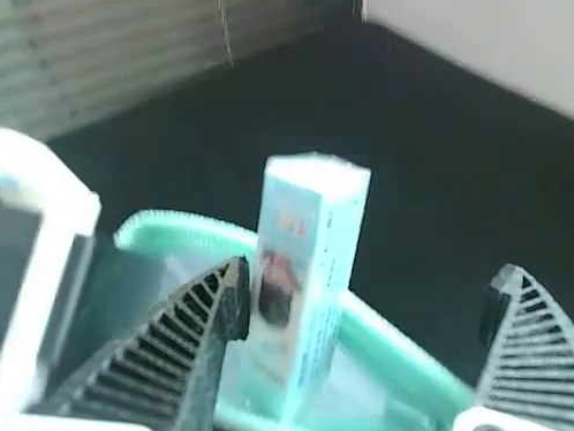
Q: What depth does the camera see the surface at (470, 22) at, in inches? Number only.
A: 21.6
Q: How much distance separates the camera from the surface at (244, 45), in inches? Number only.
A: 26.6
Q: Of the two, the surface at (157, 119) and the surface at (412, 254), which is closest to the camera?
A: surface at (412, 254)
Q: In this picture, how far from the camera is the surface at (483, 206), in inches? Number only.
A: 17.7
